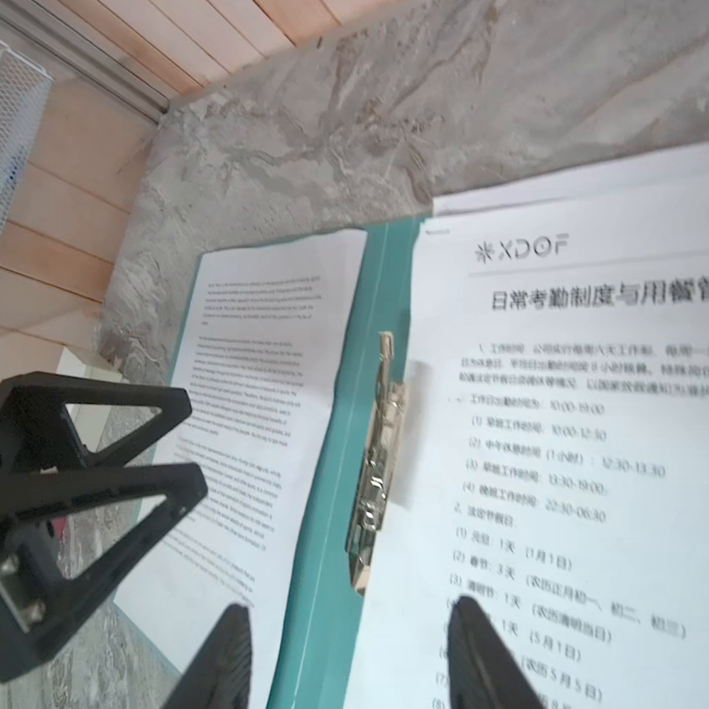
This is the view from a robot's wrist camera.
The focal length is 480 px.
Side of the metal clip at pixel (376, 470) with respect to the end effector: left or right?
right
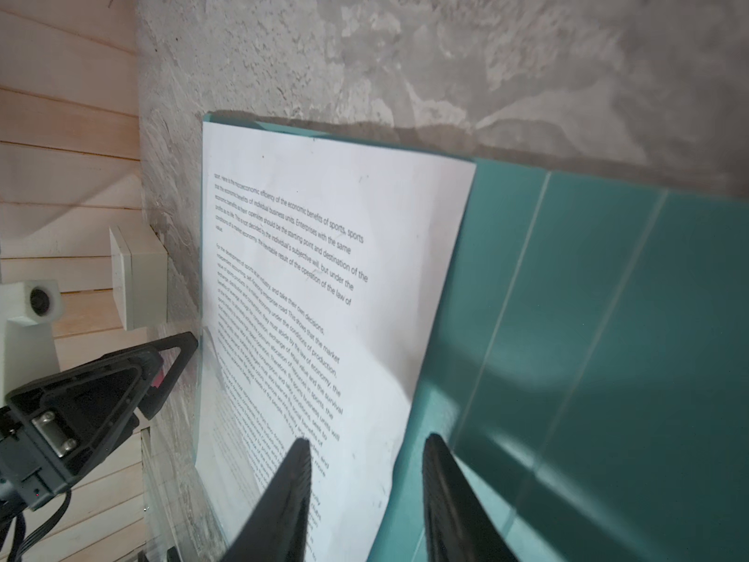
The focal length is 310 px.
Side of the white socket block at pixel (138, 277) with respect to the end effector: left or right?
left
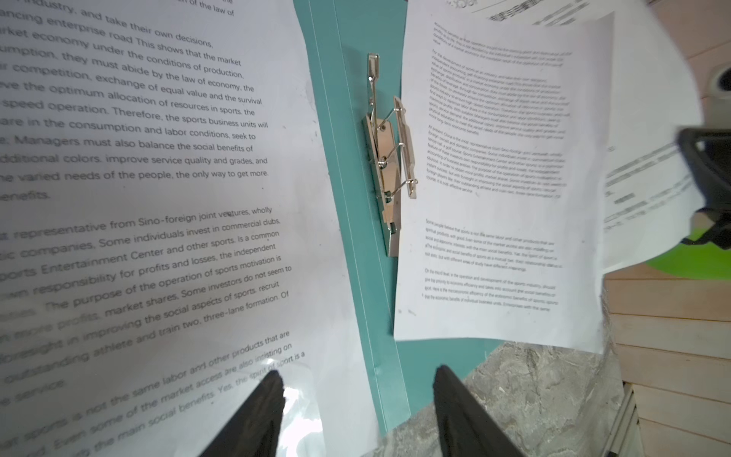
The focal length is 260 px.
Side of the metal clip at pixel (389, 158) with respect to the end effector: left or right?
right
